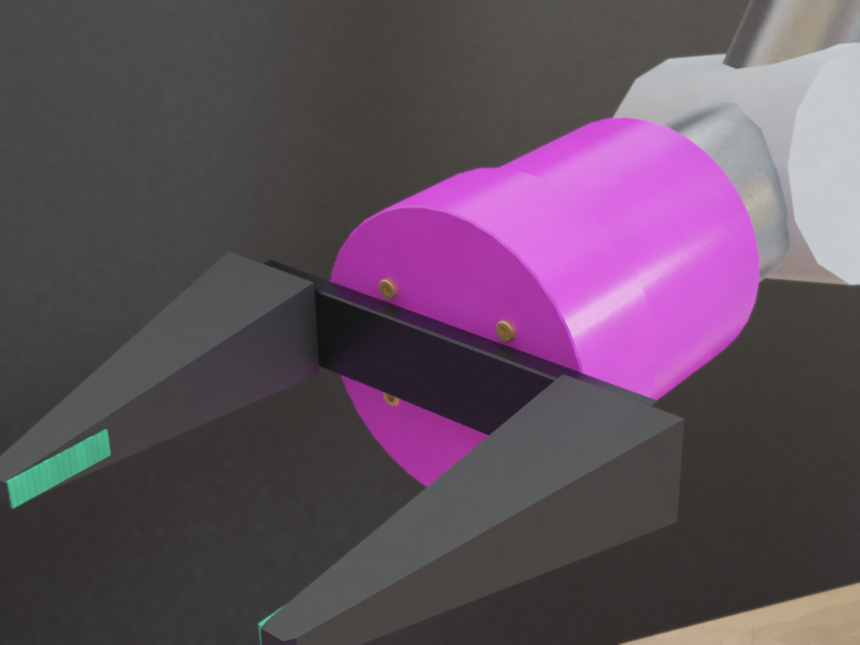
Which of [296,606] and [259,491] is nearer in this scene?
[296,606]

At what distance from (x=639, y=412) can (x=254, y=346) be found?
0.310 feet

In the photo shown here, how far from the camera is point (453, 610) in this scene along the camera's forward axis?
67.0 centimetres

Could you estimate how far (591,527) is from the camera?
0.940 feet

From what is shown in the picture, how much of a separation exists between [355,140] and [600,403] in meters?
0.342

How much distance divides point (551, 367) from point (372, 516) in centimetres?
34.0

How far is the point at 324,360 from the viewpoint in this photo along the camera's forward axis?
0.358 metres

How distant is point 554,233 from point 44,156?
28.7 centimetres

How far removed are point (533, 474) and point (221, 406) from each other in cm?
8.8

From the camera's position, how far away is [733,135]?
39.8 cm

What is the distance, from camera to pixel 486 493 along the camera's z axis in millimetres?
277

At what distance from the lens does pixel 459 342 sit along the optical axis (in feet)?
1.068

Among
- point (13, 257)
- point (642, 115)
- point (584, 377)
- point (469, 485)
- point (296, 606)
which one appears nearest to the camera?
point (296, 606)

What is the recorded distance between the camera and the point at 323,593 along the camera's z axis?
0.845ft

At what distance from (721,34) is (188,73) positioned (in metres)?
0.287

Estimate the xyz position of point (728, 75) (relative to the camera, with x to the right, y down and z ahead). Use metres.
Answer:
(0.086, -0.071, 0.426)

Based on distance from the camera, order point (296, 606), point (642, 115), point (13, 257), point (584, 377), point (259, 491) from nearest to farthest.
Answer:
point (296, 606) → point (584, 377) → point (642, 115) → point (13, 257) → point (259, 491)

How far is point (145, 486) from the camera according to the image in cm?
58.3

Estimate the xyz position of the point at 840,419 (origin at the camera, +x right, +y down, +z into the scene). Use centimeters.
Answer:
(22.3, 5.3, 80.2)

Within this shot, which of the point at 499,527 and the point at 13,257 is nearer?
the point at 499,527

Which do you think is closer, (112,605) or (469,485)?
(469,485)

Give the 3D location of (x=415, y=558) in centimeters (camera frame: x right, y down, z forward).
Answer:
(-0.3, 4.2, 26.3)

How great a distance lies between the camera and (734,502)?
76.3 cm
